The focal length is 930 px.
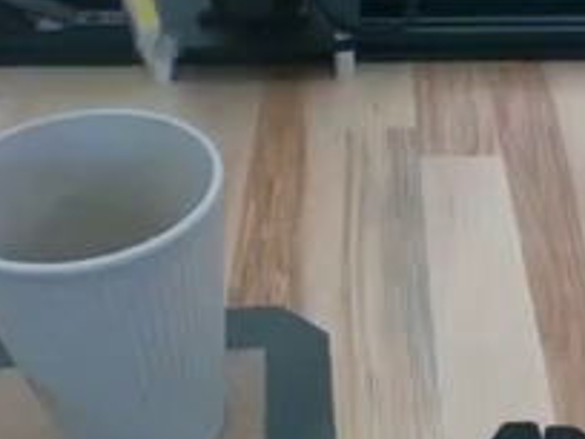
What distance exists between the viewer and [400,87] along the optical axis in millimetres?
533

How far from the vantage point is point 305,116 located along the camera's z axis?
1.682 ft

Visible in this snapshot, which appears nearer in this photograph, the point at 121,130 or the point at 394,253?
the point at 121,130

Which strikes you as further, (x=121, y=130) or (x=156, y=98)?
(x=156, y=98)

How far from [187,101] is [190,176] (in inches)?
9.25

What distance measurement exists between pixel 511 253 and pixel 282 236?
0.104m

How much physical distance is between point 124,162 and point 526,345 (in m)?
0.167

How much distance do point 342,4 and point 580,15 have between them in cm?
15.6

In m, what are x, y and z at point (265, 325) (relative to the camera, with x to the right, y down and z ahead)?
(-0.010, 0.044, 0.385)

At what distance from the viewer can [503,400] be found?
341mm

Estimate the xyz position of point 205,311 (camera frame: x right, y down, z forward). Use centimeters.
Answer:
(-2.6, 2.9, 29.5)

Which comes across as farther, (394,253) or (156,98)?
(156,98)

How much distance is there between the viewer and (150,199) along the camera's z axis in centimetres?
31.9

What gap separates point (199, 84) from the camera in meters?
0.548

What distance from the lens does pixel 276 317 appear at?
38.9 centimetres

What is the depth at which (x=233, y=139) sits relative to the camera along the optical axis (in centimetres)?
50.1

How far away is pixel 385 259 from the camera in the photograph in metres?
0.413
